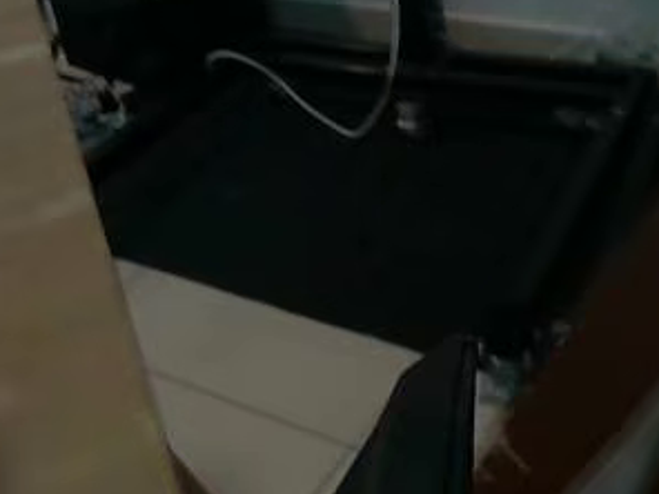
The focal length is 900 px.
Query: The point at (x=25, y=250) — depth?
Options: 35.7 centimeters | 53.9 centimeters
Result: 35.7 centimeters
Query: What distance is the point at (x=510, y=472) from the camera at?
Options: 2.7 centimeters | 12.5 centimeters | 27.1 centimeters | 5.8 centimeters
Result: 27.1 centimeters
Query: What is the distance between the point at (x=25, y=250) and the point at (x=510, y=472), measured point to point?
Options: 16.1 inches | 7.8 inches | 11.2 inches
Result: 7.8 inches
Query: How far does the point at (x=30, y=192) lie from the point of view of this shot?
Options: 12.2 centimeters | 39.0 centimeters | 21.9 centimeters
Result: 39.0 centimeters
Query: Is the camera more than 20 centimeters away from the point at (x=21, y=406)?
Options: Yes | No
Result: Yes
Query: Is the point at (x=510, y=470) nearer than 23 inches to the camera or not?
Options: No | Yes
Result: Yes
